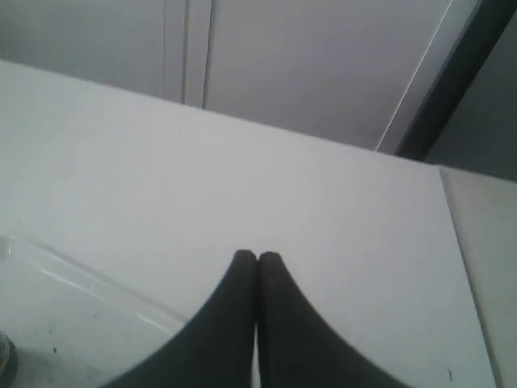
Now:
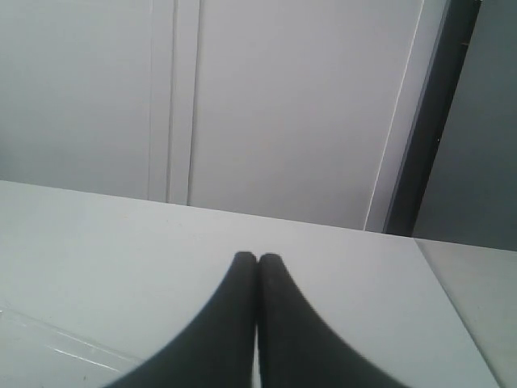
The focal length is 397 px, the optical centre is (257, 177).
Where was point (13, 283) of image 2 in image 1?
[21, 200]
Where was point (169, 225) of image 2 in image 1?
[180, 137]
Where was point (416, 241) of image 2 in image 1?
[440, 170]
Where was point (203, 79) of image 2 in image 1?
out of view
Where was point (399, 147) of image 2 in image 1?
[448, 48]
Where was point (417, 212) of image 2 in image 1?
[450, 121]
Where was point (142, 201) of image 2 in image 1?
[153, 101]
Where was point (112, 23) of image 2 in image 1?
out of view
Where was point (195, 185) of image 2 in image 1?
[212, 69]
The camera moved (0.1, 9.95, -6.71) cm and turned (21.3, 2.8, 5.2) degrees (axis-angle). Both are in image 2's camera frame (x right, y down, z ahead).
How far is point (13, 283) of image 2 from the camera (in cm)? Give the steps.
Same point in image 1: (21, 200)
Lens distortion: small
Without the rotation = (21, 200) rotated by (-21.3, -2.8, -5.2) degrees = (-24, 389)
Parallax in y = 389 - 283 = 106 px
Pixels from centre = 389 - 177 = 212 px
Depth = (focal length * move down - pixels from centre * move ahead) / parallax = (397 * 9.95 - 212 * (-6.71)) / 106 = (3950.15 - (-1422.52)) / 106 = 5372.67 / 106 = 50.7 cm
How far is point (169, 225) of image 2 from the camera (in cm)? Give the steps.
Same point in image 1: (180, 137)
Lens distortion: small
Without the rotation = (180, 137) rotated by (-21.3, -2.8, -5.2) degrees = (160, 296)
Parallax in y = 296 - 225 = 71 px
Pixels from centre = 296 - 177 = 119 px
Depth = (focal length * move down - pixels from centre * move ahead) / parallax = (397 * 9.95 - 119 * (-6.71)) / 71 = (3950.15 - (-798.49)) / 71 = 4748.64 / 71 = 66.9 cm
